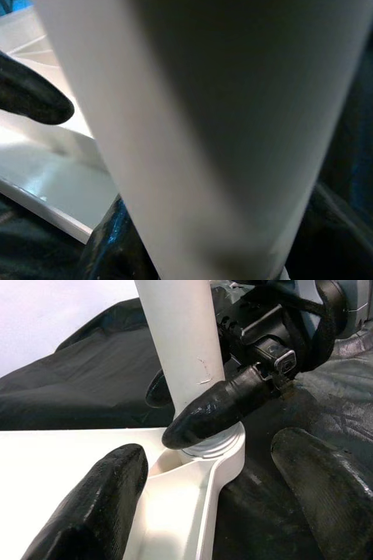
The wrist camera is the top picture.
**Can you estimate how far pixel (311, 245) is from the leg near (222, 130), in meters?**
About 0.037 m

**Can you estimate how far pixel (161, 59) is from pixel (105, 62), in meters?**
About 0.011 m

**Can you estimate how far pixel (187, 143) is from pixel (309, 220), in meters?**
About 0.037 m

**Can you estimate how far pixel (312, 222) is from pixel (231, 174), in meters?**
About 0.026 m

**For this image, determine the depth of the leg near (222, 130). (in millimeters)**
About 49 mm

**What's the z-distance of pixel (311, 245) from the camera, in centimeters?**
About 6.1 cm

